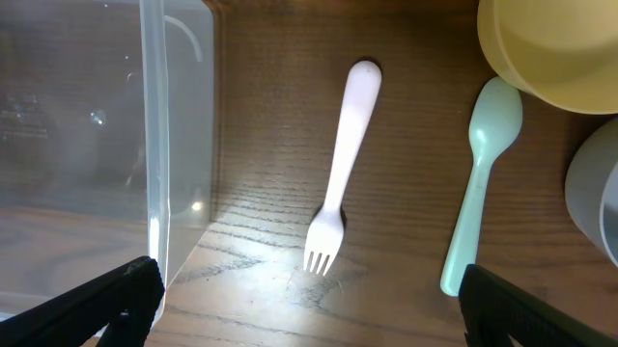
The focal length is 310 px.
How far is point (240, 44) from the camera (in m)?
0.208
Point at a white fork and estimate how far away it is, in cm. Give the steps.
Location: (340, 165)
Endpoints: (315, 273), (368, 61)
Size in the image = √((368 − 315)² + (273 − 61)²) = 219 px
True size ≈ 15.9 cm
Distance from the camera = focal length × true size ÷ size in the image = 310 × 15.9 ÷ 219 = 22.5 cm
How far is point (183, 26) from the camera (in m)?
0.206
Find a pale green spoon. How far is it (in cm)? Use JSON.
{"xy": [480, 183], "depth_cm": 21.5}
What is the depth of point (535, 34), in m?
0.195
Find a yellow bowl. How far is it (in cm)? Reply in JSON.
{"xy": [550, 48], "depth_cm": 19.6}
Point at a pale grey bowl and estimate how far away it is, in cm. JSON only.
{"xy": [597, 193], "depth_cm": 17.5}
